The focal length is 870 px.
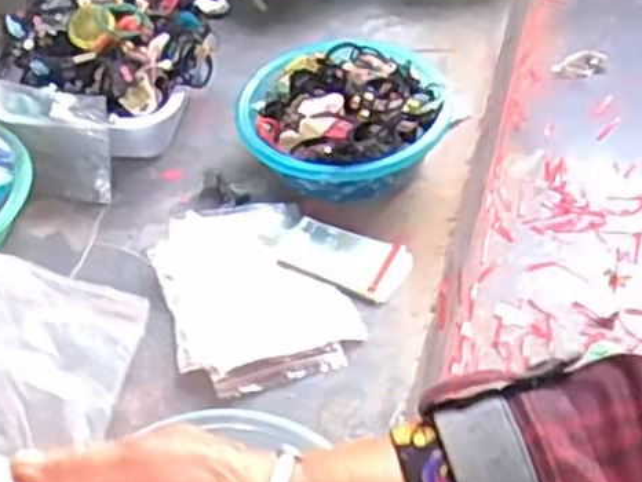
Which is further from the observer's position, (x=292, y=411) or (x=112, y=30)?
(x=112, y=30)

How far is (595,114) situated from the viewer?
1311 mm

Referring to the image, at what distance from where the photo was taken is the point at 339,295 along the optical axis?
2.785ft

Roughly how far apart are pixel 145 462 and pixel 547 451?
5.92 inches

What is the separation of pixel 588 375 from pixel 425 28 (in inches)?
34.60

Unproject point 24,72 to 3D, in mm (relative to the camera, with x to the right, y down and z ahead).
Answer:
(-336, -191, 1017)

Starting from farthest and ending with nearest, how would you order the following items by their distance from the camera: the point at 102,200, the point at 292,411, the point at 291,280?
the point at 102,200 → the point at 291,280 → the point at 292,411

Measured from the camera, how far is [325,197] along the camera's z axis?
3.032ft

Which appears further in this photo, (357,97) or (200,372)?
(357,97)

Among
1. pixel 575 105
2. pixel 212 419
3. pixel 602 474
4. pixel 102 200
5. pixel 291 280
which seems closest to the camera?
pixel 602 474

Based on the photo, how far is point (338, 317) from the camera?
0.82 metres

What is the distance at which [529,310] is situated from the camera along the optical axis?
1044 mm

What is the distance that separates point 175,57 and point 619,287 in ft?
1.91

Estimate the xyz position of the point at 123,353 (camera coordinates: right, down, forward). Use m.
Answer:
(-0.085, 0.049, 0.381)

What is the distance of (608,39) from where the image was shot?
4.825 feet

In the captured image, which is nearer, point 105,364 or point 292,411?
point 105,364

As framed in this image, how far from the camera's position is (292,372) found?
78.3 cm

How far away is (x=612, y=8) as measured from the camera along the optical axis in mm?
1533

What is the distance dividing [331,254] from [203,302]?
142 mm

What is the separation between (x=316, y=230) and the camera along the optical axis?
908 millimetres

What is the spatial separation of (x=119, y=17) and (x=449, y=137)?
0.39 metres

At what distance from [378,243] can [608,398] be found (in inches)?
21.99

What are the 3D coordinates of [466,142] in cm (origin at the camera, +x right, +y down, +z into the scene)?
(16.2, -10.9, 96.4)
